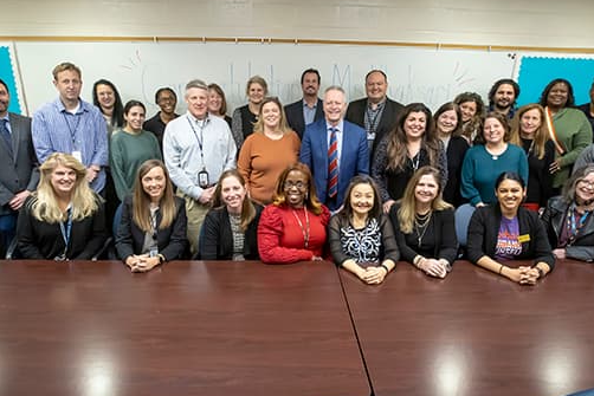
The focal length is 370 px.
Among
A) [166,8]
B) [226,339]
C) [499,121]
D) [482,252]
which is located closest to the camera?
[226,339]

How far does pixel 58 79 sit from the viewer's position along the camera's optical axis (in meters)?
2.84

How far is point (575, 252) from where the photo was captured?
2.24 meters

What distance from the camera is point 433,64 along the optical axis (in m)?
3.87

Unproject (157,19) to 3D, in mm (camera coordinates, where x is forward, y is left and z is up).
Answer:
(3663, 1375, 1770)

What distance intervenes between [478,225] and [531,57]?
2.70m

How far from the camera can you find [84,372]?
4.37 ft

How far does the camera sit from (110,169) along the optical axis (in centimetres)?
324

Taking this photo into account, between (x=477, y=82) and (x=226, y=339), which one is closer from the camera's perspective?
(x=226, y=339)

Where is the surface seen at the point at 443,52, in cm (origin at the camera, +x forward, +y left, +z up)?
(383, -152, 151)

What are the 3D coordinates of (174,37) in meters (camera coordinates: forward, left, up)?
(3.71, 1.23, 1.61)

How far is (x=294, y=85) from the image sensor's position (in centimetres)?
392

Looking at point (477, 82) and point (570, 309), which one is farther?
point (477, 82)

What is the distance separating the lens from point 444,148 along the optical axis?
9.59ft

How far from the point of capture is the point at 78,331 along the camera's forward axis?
60.5 inches

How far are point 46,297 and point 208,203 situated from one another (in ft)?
4.22

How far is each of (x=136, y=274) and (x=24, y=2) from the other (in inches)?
130

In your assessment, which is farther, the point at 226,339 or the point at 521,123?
the point at 521,123

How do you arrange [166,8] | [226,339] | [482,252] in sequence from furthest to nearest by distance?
[166,8], [482,252], [226,339]

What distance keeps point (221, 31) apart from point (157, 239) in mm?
2349

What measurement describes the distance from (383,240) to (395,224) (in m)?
0.16

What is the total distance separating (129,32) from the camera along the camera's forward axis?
3683mm

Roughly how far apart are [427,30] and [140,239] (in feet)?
11.0
